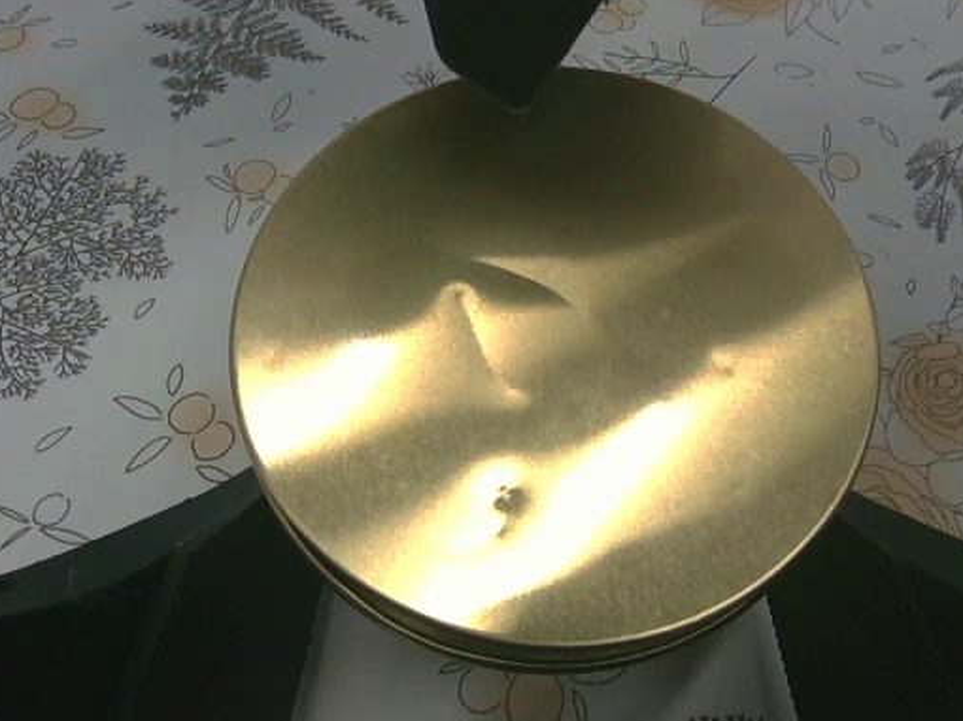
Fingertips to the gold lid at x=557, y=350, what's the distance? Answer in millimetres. That's about 61 millimetres.
